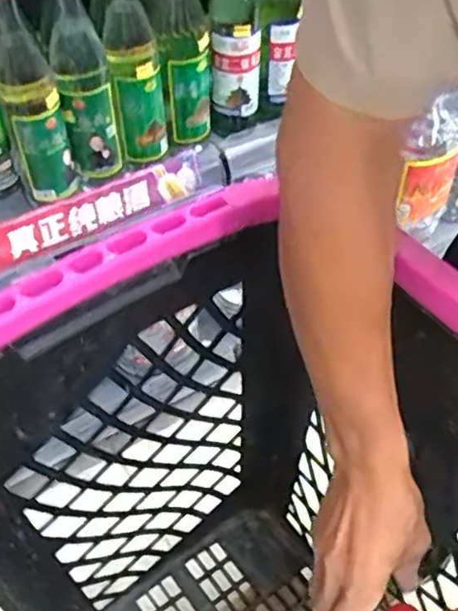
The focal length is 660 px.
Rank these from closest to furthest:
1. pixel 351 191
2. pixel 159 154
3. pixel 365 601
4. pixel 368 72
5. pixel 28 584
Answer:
1. pixel 368 72
2. pixel 351 191
3. pixel 365 601
4. pixel 28 584
5. pixel 159 154

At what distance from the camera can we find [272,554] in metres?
0.77

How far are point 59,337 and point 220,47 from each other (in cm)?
50.9

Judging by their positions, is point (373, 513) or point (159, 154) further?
point (159, 154)

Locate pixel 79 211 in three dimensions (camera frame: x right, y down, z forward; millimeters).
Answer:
(-180, -112, 805)

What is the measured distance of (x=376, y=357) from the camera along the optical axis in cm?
41.4

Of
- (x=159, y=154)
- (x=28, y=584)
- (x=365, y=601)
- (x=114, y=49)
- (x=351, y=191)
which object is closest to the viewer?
(x=351, y=191)

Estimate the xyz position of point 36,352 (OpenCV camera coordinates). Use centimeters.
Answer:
(-12.6, 3.1, 43.4)

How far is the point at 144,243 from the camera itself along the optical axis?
445mm

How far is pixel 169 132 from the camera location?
2.715 ft

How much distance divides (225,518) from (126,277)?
0.41 metres

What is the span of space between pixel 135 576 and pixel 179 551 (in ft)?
0.19

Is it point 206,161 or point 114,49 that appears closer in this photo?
point 114,49

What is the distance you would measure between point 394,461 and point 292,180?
7.95 inches

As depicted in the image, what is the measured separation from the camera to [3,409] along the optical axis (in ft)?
1.44

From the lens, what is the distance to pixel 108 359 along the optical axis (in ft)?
1.58

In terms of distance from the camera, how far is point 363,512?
0.44 meters

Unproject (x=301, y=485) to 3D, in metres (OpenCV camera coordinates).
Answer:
(0.078, 0.192, 0.693)

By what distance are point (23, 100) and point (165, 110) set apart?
0.532 ft

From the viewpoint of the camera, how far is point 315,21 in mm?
313

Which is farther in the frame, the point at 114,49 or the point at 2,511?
the point at 114,49

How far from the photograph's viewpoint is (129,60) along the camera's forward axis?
2.524ft

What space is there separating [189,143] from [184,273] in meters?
0.42
